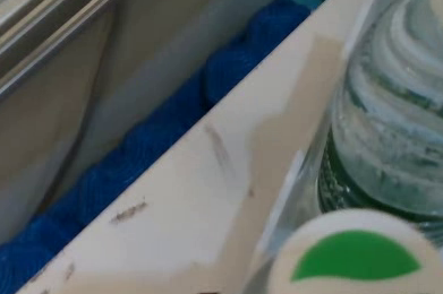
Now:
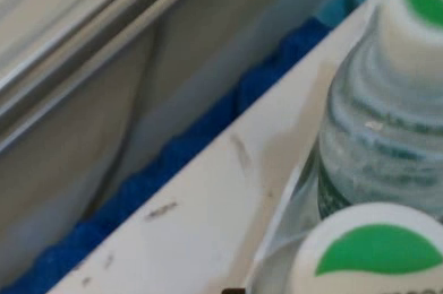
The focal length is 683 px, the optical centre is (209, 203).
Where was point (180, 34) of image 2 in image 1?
[148, 9]
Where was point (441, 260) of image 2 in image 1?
moved
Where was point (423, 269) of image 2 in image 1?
moved
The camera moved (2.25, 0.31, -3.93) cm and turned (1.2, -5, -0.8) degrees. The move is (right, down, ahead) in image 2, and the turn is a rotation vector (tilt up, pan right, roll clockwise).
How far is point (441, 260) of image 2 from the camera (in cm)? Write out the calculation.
Match in image 1: it moved, so can't triangulate
Estimated depth: about 14.3 cm
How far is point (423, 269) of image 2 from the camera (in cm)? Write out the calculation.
Match in image 1: it moved, so can't triangulate
Estimated depth: about 14.2 cm
